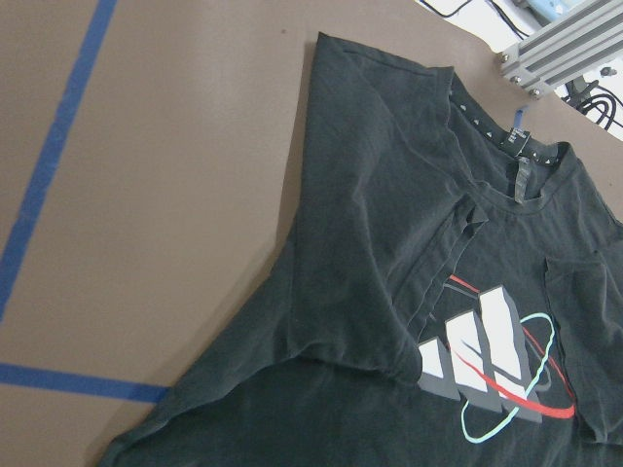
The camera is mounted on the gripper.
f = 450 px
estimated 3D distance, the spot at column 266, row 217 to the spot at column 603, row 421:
0.386 m.
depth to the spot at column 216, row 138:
0.312 m.
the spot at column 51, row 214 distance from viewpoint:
0.251 m.
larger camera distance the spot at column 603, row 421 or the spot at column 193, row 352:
The spot at column 603, row 421.
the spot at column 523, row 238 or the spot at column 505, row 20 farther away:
The spot at column 505, row 20.
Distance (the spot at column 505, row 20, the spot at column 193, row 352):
0.719 m.
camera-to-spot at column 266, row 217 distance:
0.319 m.
